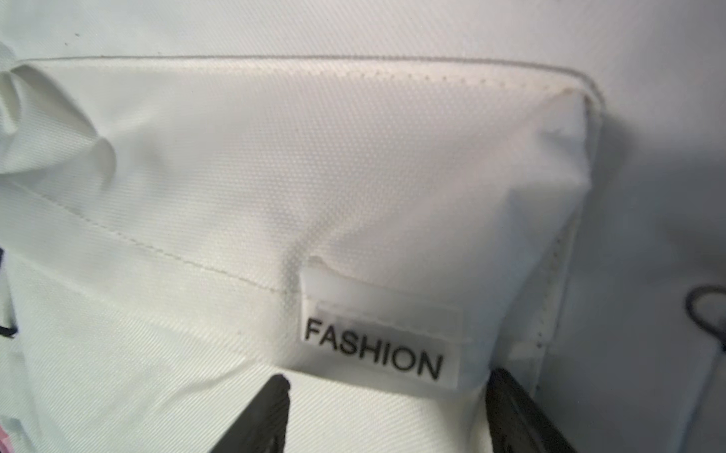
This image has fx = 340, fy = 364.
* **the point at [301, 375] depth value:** 13.4 cm
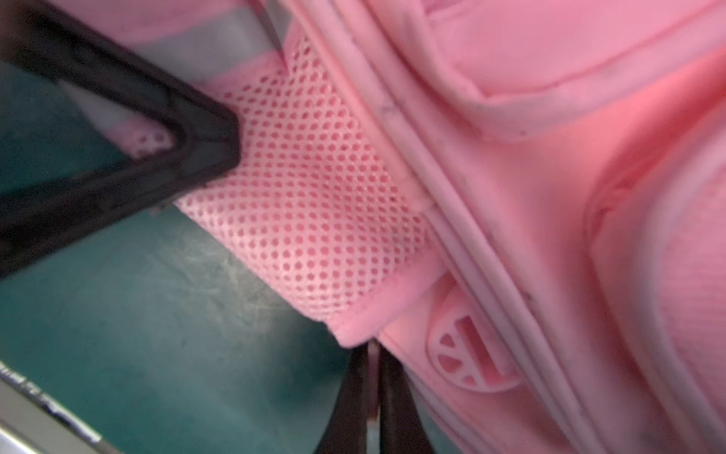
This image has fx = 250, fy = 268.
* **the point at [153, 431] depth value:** 9.8 cm
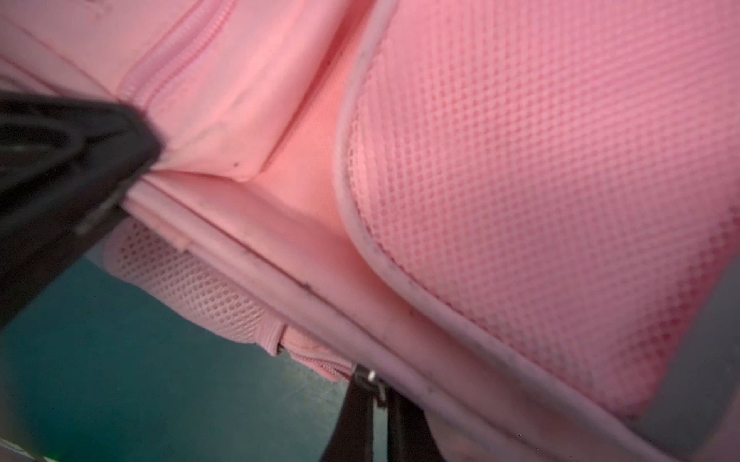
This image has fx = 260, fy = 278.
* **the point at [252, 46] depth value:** 7.1 cm
